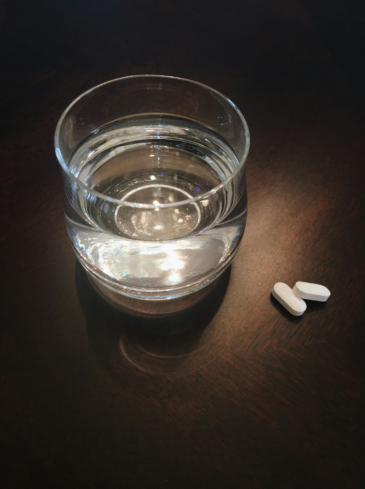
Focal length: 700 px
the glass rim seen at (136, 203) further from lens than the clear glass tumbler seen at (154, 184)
no

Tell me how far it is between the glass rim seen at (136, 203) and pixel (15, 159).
107 millimeters

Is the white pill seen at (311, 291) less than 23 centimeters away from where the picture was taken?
no

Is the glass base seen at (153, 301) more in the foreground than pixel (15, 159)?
yes

